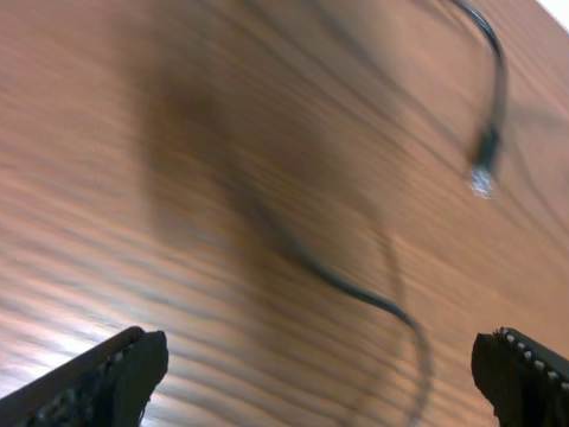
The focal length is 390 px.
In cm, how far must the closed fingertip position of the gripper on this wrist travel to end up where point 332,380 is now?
15.0

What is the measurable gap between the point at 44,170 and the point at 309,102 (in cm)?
13.8

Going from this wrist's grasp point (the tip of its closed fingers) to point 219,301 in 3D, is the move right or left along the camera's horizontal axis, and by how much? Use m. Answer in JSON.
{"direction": "left", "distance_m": 0.043}

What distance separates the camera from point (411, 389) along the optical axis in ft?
0.798

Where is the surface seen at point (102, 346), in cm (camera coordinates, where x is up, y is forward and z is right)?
(-2.8, 8.4, -3.8)

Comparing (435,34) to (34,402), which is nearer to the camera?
(34,402)

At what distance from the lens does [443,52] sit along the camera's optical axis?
0.251 metres

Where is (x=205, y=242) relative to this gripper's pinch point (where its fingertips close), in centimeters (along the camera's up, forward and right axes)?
(1.8, 11.4, -5.0)

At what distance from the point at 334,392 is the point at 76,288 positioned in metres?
0.151

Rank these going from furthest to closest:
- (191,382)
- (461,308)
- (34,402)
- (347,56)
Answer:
(461,308) > (347,56) > (191,382) > (34,402)

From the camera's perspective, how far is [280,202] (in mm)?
220

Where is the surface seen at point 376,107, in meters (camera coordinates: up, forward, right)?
(0.067, 0.237, 0.058)

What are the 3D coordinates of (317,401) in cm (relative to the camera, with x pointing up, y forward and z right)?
(-11.1, 22.5, 2.0)

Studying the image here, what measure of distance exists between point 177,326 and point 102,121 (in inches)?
4.27

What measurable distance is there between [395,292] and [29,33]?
0.235 metres

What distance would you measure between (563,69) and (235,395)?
13.20 inches

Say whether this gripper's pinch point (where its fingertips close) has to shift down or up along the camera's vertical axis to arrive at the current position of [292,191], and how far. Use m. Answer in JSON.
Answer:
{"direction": "up", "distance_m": 0.046}

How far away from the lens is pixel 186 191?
20.6 centimetres

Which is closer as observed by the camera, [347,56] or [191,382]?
[191,382]

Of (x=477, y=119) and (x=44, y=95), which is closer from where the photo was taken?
(x=44, y=95)

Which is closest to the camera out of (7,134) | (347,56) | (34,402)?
(34,402)

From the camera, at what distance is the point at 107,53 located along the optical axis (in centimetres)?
19.6

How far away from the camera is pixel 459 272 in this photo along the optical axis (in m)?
0.254

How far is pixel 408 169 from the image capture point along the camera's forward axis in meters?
0.243

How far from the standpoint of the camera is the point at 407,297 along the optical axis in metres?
0.242

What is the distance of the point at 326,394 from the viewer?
8.93 inches

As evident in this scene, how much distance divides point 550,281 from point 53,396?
32.4 centimetres
